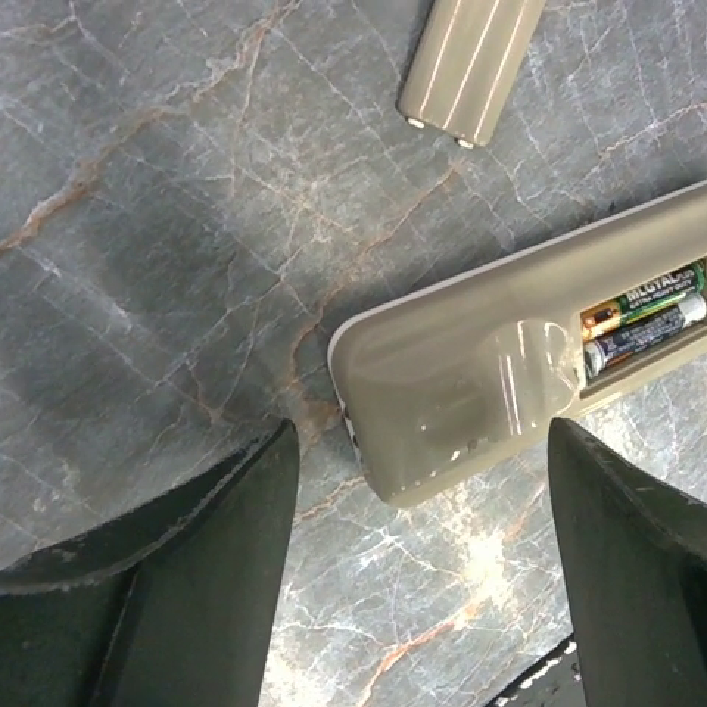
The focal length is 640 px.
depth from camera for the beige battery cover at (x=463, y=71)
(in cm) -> 13.8 cm
